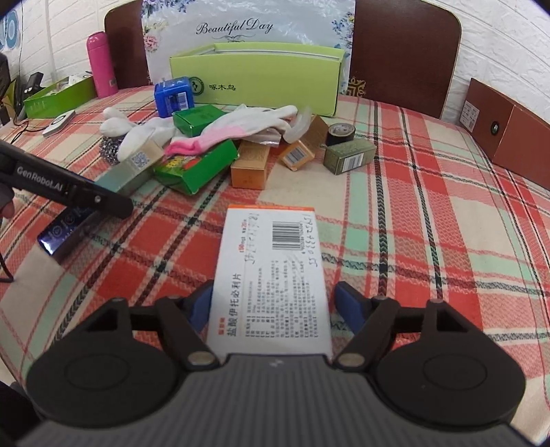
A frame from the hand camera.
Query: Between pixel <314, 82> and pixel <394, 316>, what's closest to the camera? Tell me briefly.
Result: Between pixel <314, 82> and pixel <394, 316>, the one that comes first in depth is pixel <394, 316>.
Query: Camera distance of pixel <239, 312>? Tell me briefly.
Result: Looking through the camera, pixel <239, 312> is about 120 mm away.
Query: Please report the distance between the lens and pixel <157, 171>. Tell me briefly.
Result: Pixel <157, 171> sits 226 mm from the camera.
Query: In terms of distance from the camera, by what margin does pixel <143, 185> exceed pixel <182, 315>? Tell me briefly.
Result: The extra depth of pixel <143, 185> over pixel <182, 315> is 159 mm.
